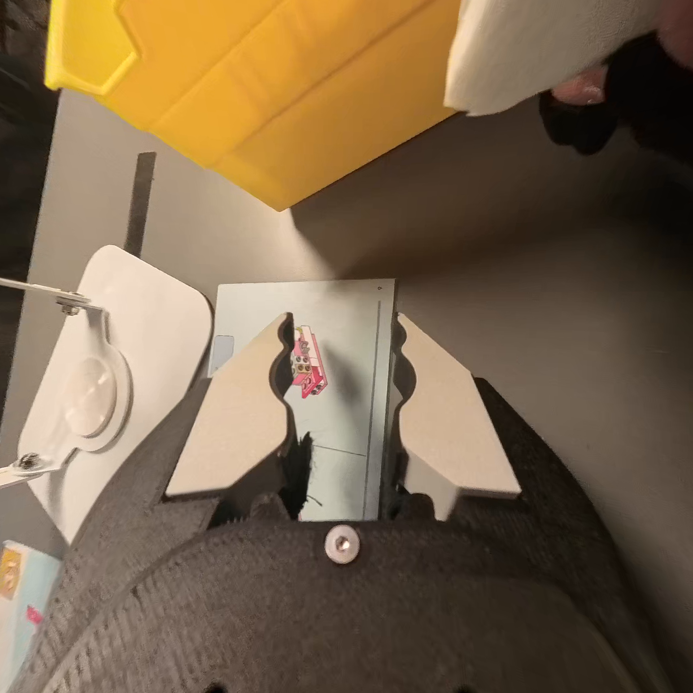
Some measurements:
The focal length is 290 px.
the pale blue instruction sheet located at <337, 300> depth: 6.6 inches
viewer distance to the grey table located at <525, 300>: 5.2 inches
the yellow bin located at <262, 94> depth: 4.4 inches
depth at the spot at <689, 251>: 4.5 inches
